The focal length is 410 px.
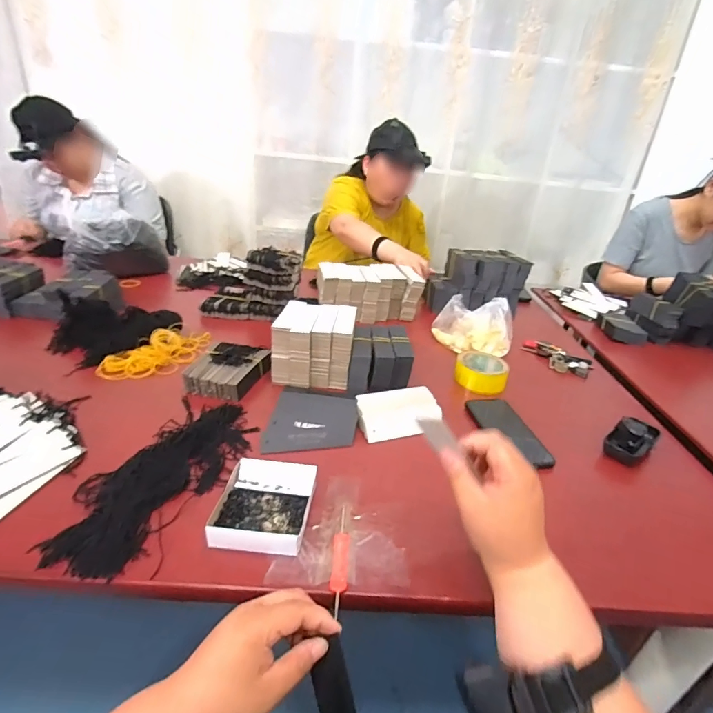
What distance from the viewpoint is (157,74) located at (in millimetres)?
1667

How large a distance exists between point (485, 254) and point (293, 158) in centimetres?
109.6

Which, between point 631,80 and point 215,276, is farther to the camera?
point 631,80

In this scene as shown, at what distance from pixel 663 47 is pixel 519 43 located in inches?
21.59

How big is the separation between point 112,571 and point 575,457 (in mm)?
790

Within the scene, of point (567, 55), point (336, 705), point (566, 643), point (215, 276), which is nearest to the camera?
point (566, 643)

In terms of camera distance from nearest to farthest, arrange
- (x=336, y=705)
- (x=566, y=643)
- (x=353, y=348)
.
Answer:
(x=566, y=643) → (x=336, y=705) → (x=353, y=348)

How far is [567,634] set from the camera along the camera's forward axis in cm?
32.4

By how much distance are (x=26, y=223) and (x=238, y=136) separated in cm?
84.8

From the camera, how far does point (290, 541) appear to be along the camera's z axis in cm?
43.9

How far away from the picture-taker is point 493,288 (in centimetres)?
106.0

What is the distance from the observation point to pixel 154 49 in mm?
1633

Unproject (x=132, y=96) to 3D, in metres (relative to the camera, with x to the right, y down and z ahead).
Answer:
(-0.894, -1.040, 1.677)

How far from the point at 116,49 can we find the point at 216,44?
1.230 ft

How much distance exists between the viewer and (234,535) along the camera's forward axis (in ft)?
1.434

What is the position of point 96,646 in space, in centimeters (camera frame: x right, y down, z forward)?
(-73.7, 82.3, 124.6)

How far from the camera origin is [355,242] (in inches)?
53.31

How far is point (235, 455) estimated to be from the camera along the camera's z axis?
0.569 m

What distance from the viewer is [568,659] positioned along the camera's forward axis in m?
0.311

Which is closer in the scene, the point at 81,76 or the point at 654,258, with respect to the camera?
the point at 654,258

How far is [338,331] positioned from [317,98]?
1.487 metres

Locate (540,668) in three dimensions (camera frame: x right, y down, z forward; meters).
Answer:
(0.139, 0.235, 0.313)

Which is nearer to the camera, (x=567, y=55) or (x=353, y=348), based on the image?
(x=353, y=348)
